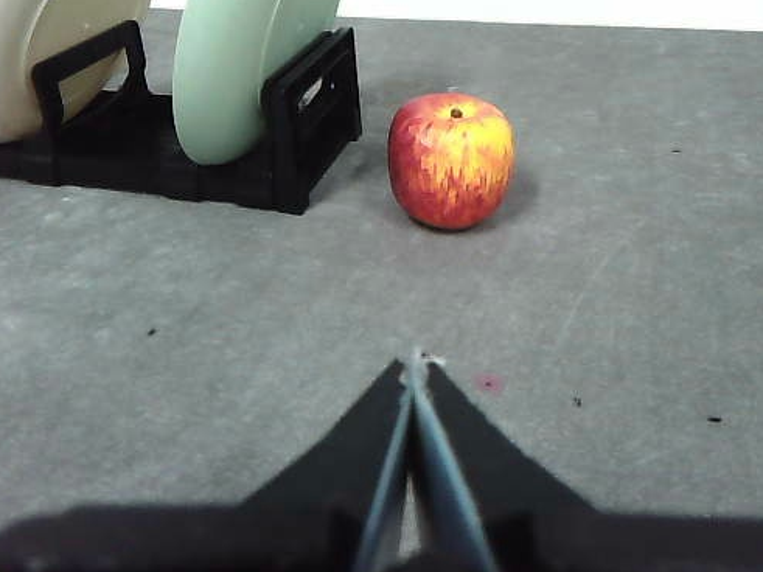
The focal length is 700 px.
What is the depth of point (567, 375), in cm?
29.6
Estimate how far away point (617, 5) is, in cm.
69.0
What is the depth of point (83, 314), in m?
0.34
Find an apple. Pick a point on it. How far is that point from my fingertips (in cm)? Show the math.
Where the fingertips would meet: at (420, 374), depth ≈ 13.4 cm
Apple: at (451, 146), depth ≈ 35.8 cm
Ahead = object depth - fingertip depth = 35.8 - 13.4 = 22.4 cm
Right of the fingertips ≈ 1.5 cm
Down from the fingertips ≈ -7.3 cm
Total distance = √(ahead² + right² + down²) = √(22.4² + 1.5² + (-7.3)²) = 23.6 cm
